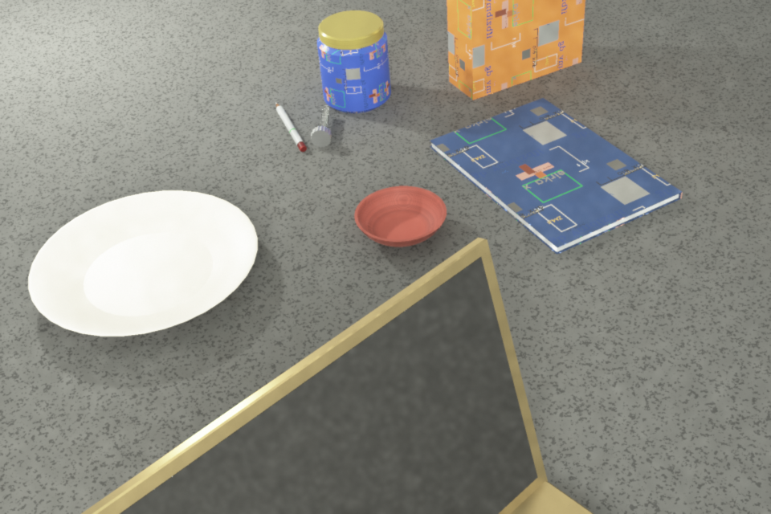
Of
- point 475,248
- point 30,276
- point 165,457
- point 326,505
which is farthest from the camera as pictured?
point 30,276

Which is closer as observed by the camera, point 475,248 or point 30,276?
point 475,248

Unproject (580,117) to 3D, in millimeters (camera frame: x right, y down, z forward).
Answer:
(230, -164, 1155)

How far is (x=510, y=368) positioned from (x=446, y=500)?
10.2 centimetres

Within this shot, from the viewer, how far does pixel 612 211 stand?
996 mm

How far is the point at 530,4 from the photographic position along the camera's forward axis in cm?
116.3

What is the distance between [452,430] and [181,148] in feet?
2.056

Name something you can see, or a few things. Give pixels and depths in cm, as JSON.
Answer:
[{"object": "bowl", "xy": [400, 215], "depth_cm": 102.3}, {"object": "plate", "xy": [142, 263], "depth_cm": 98.9}]

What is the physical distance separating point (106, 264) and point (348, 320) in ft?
0.876

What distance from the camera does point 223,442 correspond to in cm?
54.1

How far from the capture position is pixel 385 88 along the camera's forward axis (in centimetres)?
119.2

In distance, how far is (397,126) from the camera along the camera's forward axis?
1.167m

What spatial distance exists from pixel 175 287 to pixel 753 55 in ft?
2.567

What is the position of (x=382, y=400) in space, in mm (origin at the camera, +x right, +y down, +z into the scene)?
(-2, 90, 614)

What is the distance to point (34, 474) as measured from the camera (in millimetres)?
794

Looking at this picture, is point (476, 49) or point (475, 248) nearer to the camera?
point (475, 248)

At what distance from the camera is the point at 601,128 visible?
1.133 metres

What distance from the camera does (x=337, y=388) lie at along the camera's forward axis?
1.930 feet
